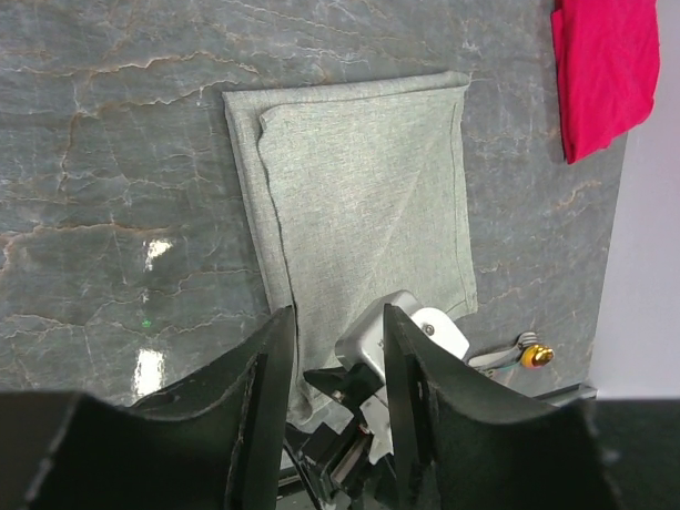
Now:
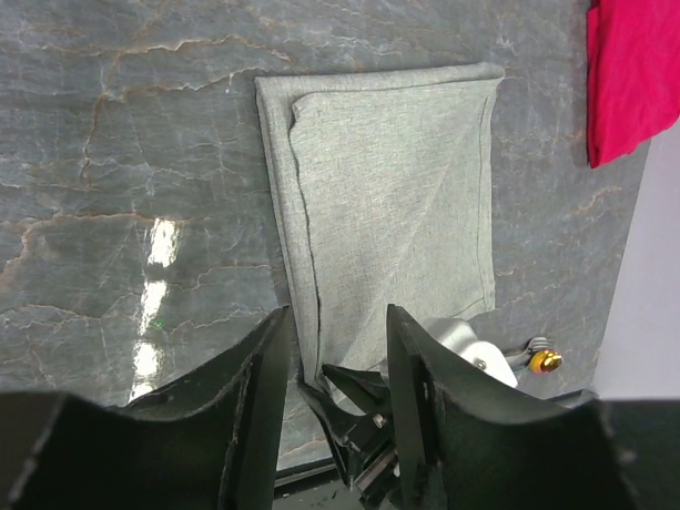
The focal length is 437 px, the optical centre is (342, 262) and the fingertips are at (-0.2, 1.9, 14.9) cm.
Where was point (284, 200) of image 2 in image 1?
[255, 208]
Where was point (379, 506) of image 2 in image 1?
[363, 500]
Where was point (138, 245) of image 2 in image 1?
[118, 254]
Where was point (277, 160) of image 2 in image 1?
[247, 170]
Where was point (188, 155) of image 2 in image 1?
[163, 166]
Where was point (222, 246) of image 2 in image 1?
[201, 252]
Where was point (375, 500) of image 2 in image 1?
[355, 492]
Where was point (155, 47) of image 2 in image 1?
[126, 65]
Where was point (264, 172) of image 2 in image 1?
[237, 180]
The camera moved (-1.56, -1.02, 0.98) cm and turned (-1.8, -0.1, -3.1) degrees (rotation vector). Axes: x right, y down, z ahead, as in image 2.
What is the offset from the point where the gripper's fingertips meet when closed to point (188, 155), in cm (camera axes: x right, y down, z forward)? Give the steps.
Match in image 1: (163, 166)
Lens distortion: small
Corrected for the turn = (163, 166) rotated by (1.8, 0.1, 3.1) degrees = (168, 142)
Parallax in x = 168 - 188 = -20 px
Pixels from centre = 168 - 342 = -174 px
Depth = (focal length * move right - pixels from centre * move ahead) / parallax = (437 * (-1.56) - (-174) * 0.98) / (-20) = (-681.72 - (-170.52)) / (-20) = -511.2 / (-20) = 25.6 cm
Right of the camera = (x - centre x) * depth / focal length = (188 - 342) * 25.6 / 437 = -9.0 cm
Down from the camera = (y - centre y) * depth / focal length = (155 - 262) * 25.6 / 437 = -6.3 cm
Offset = (right, down, depth) - fingertips = (-9.0, -6.3, 25.6) - (-0.2, 1.9, 14.9) = (-8.8, -8.2, 10.7) cm
Between the fingers? no
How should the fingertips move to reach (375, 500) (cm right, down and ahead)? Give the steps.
Match in image 1: (355, 492)
Lens distortion: small
Corrected for the turn = (355, 492) rotated by (1.8, 0.1, 3.1) degrees = (344, 475)
Parallax in x = 344 - 375 = -31 px
Pixels from centre = 344 - 342 = 2 px
Depth = (focal length * move right - pixels from centre * move ahead) / parallax = (437 * (-1.56) - 2 * 0.98) / (-31) = (-681.72 - 1.96) / (-31) = -683.68 / (-31) = 22.1 cm
Right of the camera ~ 1.7 cm
Down from the camera ~ 12.2 cm
Offset = (right, down, depth) - fingertips = (1.7, 12.2, 22.1) - (-0.2, 1.9, 14.9) = (1.9, 10.3, 7.2) cm
Between the fingers? no
